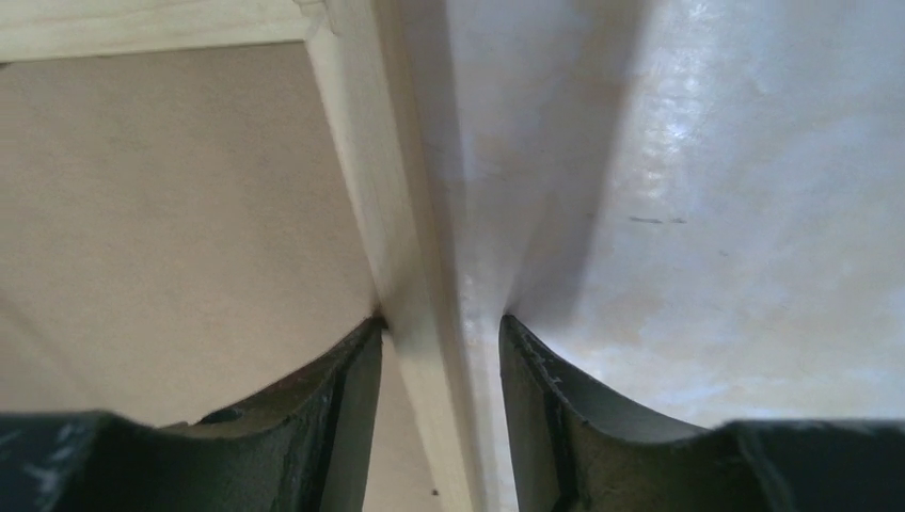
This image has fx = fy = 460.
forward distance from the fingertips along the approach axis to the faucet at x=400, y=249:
Faucet not visible.
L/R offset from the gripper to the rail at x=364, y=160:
Left 0.017 meters.
